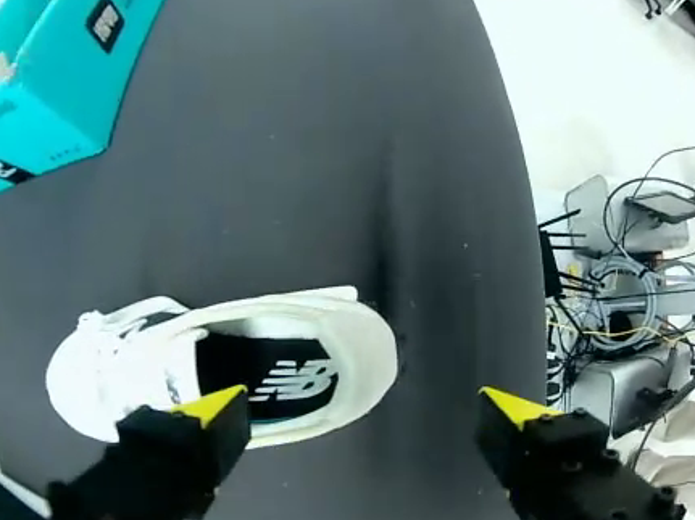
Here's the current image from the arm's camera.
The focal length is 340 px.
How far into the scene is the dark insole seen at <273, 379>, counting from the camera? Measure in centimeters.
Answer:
about 19.8 centimeters
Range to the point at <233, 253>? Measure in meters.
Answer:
about 0.258 meters
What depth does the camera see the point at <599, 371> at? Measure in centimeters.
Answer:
about 70.4 centimeters
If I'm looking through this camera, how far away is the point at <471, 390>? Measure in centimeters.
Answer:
about 24.2 centimeters
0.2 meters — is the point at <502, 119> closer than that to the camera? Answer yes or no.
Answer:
no
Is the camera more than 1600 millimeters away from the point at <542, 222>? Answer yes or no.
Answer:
no
